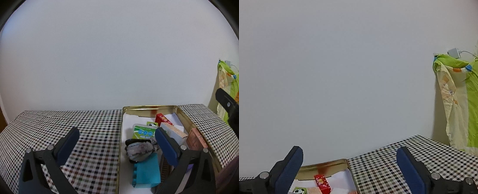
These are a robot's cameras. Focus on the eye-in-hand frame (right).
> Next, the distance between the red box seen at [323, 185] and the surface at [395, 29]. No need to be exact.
527 mm
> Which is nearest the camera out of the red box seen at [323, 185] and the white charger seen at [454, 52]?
The red box
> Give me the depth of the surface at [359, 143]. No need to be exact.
418 mm
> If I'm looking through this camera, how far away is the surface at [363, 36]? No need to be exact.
416 mm
